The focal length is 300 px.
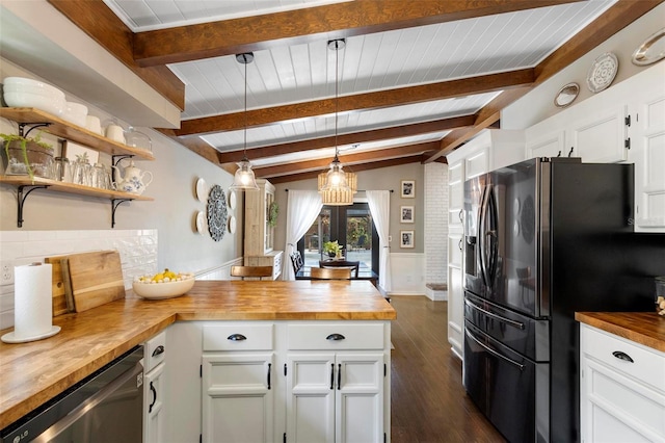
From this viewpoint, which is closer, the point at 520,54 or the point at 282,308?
the point at 282,308

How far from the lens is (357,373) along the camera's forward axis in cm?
169

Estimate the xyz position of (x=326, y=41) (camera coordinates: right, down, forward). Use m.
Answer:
(-0.04, -1.20, 2.03)

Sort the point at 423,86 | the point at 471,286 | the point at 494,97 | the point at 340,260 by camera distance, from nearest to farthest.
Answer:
the point at 471,286 < the point at 423,86 < the point at 494,97 < the point at 340,260

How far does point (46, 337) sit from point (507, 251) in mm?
2495

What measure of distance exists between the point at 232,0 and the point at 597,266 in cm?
249

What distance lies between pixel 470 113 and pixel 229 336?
4.07 meters

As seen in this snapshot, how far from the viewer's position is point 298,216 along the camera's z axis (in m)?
6.39

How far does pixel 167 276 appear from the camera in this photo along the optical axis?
199cm

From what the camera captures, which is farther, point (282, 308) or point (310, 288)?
point (310, 288)

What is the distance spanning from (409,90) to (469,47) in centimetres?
66

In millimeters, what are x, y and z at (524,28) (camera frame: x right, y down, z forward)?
(1391, -1399, 2209)

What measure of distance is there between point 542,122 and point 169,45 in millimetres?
2784

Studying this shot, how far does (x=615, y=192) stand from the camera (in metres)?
1.78

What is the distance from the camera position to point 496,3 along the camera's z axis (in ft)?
5.37

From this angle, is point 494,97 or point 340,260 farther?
point 340,260

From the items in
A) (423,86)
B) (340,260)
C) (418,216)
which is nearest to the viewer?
(423,86)

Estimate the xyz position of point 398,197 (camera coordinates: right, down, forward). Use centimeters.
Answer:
(139, -52, 643)

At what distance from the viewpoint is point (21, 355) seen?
1.11 metres

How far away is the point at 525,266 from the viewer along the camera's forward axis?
1.86 metres

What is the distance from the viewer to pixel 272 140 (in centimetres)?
410

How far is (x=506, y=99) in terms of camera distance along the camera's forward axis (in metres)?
3.38

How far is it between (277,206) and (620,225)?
17.7ft
